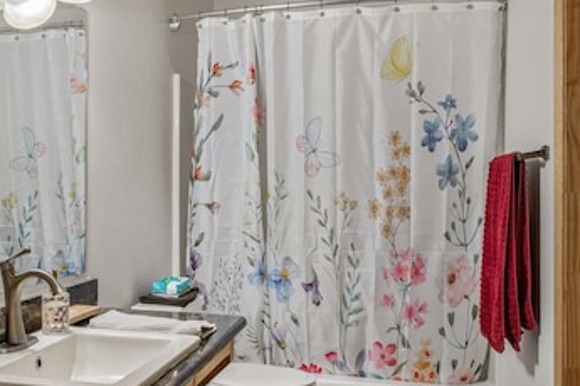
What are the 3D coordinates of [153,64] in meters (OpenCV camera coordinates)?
(-0.63, -0.59, 2.82)

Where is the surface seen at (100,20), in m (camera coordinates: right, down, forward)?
(-0.72, -0.65, 2.29)

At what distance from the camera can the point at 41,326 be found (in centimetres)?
180

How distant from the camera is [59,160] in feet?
6.54

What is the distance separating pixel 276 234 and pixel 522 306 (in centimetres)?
110

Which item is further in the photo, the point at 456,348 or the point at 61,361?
the point at 456,348

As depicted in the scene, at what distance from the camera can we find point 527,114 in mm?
2358

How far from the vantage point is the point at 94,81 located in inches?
89.3

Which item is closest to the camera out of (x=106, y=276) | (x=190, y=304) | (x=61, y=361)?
(x=61, y=361)

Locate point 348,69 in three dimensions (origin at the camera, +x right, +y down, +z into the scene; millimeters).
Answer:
(253, -554, 2883)

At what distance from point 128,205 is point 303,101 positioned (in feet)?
3.07

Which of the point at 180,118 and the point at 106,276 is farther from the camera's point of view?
the point at 180,118

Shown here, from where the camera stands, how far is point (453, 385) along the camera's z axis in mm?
2903

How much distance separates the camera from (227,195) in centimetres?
293

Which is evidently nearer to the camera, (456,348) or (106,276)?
(106,276)

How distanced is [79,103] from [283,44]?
3.66ft

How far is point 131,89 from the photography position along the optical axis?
259cm

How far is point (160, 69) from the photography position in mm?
2906

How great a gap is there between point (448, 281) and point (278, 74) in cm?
118

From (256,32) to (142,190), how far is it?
0.91m

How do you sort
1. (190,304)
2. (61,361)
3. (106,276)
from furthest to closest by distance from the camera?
1. (190,304)
2. (106,276)
3. (61,361)

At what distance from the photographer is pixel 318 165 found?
2.89m

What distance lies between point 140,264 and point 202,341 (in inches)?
40.8
